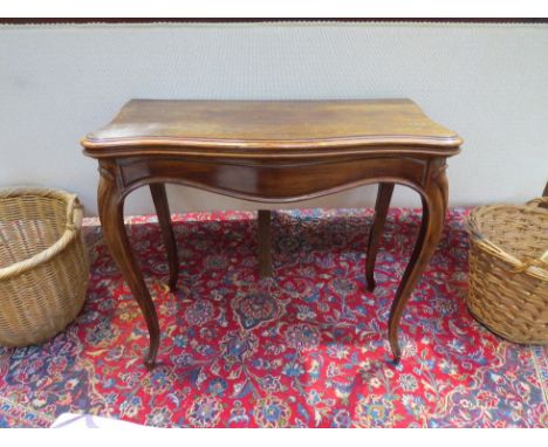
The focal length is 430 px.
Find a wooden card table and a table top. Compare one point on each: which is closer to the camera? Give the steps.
Wooden card table: at (272, 170), depth ≈ 91.8 cm
Table top: at (271, 124), depth ≈ 102.1 cm
Depths: 91.8 < 102.1
Answer: wooden card table
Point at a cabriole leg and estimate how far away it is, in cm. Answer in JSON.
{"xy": [125, 255], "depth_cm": 106.3}
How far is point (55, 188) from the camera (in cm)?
145.4
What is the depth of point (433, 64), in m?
1.274
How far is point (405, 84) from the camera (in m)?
1.304
